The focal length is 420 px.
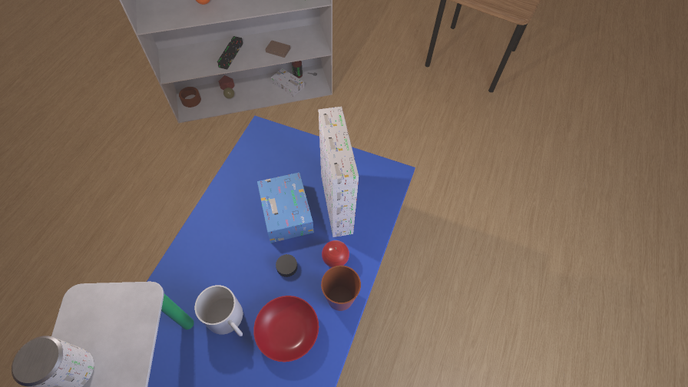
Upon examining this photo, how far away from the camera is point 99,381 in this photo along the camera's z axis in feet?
2.43

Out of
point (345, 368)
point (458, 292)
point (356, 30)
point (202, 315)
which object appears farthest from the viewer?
point (356, 30)

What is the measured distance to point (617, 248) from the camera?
1.85m

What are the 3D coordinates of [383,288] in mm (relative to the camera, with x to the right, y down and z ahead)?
(162, 388, 1740)

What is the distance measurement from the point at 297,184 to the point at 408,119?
1205mm

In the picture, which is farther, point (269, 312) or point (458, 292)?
point (458, 292)

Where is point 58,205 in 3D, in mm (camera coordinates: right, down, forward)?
(-1276, 53, 1901)

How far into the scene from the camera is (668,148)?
214.3 centimetres

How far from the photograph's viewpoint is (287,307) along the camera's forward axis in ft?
3.40

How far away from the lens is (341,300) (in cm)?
105.4

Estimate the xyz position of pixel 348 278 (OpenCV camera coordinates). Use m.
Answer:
(0.010, 0.205, 1.027)

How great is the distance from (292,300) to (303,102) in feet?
4.68

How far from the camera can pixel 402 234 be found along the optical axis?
6.121ft

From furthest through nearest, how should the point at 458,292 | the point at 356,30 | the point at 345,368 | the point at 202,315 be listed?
the point at 356,30 → the point at 458,292 → the point at 345,368 → the point at 202,315

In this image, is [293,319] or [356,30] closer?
[293,319]

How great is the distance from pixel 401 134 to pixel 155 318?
62.53 inches

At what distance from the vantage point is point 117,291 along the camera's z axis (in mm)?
823

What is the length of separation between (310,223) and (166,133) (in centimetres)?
135.2

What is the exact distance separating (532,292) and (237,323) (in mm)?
1267

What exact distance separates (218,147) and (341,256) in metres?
1.26

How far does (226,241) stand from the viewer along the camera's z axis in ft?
3.72

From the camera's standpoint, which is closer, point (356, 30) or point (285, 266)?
point (285, 266)

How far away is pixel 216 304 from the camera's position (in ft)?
3.42
